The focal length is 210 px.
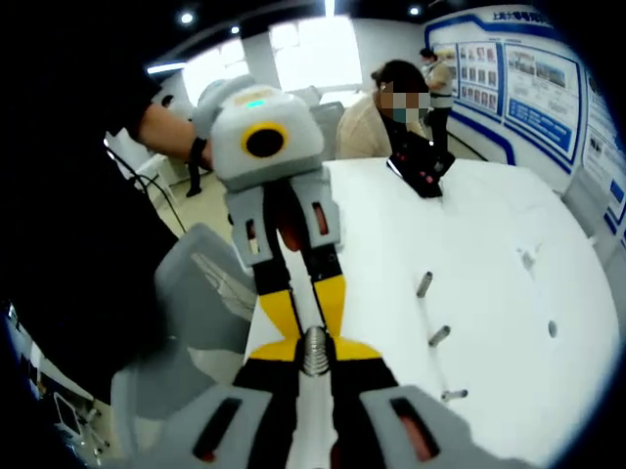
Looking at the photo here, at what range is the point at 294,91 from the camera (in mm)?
3227

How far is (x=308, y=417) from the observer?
7.94 inches

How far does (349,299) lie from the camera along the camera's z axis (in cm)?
32.7

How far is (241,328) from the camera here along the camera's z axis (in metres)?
0.357

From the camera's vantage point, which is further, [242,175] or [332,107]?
[332,107]

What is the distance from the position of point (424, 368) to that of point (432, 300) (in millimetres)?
117

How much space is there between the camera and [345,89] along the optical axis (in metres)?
3.197

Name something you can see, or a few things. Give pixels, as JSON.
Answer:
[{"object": "spring", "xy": [313, 357]}]

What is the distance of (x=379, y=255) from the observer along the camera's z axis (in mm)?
380

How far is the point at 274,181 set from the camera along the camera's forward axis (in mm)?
146

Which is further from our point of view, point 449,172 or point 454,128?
point 454,128

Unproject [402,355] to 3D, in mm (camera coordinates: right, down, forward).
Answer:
(124, 163, 245)

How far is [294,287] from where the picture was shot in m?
0.359

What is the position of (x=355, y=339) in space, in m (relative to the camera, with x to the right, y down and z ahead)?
(0.058, 0.144, 0.277)

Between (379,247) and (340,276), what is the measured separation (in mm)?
286

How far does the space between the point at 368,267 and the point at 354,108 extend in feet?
2.142

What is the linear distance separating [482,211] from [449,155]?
17.3cm
